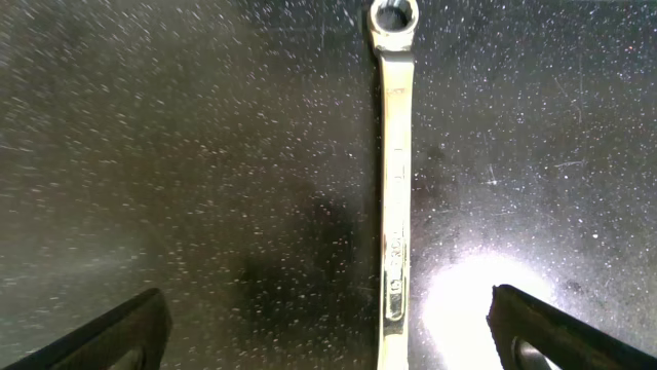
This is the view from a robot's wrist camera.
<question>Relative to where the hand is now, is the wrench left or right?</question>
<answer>The lateral correction needed for the wrench is to the right.</answer>
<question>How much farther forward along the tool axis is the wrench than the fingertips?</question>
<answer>Moving straight along its axis, the tool tip reaches the level of the wrench after 0.080 m.</answer>
